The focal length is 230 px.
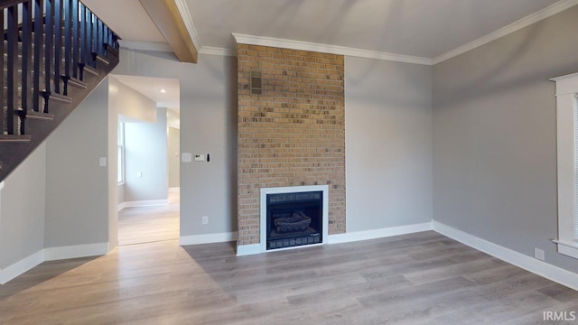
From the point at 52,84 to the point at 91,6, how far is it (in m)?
0.96

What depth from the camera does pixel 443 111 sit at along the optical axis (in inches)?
139

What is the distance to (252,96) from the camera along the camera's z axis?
2963mm

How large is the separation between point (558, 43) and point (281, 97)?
295 centimetres

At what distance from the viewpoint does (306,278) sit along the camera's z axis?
93.7 inches

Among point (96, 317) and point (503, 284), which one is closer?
point (96, 317)

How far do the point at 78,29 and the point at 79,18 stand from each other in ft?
0.57

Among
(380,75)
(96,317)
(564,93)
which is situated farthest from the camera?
(380,75)

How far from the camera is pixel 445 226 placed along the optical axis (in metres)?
3.54

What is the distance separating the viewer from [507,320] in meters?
1.79

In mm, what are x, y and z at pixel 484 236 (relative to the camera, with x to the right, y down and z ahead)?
(2580, 983, 2988)

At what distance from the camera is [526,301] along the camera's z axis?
2023 millimetres

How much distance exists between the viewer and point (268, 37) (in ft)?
9.65

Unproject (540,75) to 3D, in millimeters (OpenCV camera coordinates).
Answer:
(2690, -932, 2422)

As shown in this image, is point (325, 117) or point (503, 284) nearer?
point (503, 284)

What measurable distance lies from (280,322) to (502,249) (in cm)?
287

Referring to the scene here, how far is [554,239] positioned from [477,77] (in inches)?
81.8

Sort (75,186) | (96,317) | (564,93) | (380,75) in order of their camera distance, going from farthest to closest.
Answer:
(380,75) → (75,186) → (564,93) → (96,317)

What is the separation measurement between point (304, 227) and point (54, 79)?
9.89 ft

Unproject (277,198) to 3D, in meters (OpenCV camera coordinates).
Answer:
(-0.15, 0.49, 3.09)

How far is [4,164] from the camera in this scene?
1.45m

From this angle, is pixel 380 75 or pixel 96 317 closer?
pixel 96 317

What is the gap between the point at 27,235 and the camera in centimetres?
253
